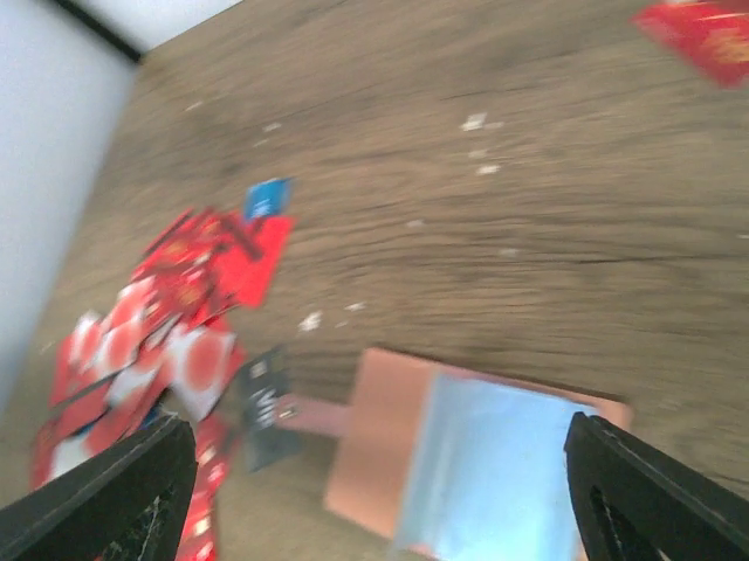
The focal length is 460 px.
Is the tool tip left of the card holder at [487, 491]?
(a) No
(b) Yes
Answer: b
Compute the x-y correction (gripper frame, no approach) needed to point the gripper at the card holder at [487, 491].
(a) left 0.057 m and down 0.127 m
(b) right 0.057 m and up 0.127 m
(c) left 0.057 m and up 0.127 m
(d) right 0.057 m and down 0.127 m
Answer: d
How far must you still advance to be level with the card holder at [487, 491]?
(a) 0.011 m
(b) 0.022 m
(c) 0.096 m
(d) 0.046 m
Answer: c
